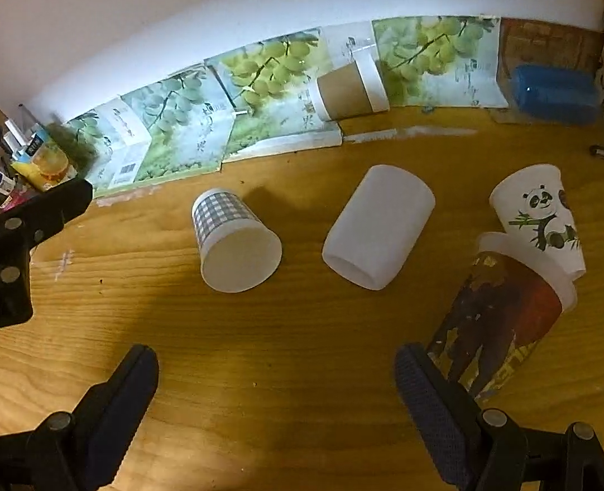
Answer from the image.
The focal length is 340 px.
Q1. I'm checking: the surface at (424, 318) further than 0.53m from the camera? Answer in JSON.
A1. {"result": false}

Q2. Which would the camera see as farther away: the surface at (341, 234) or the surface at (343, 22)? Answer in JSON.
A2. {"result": "surface at (343, 22)"}

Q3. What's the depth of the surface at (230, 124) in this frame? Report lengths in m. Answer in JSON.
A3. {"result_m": 0.452}

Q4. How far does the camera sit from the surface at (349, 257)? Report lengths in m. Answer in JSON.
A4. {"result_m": 0.249}

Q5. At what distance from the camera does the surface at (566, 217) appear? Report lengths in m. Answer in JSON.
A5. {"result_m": 0.202}

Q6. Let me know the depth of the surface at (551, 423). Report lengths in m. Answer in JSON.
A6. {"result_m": 0.183}

